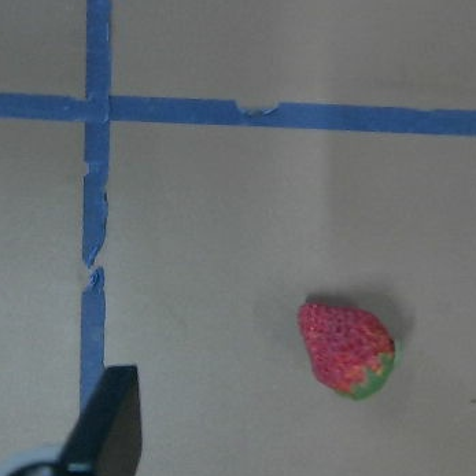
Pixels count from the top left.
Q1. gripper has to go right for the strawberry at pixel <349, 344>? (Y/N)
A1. Y.

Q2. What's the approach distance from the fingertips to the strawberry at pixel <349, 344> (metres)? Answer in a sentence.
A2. For the fingertips to be even with the strawberry at pixel <349, 344>, the arm must advance 0.063 metres.

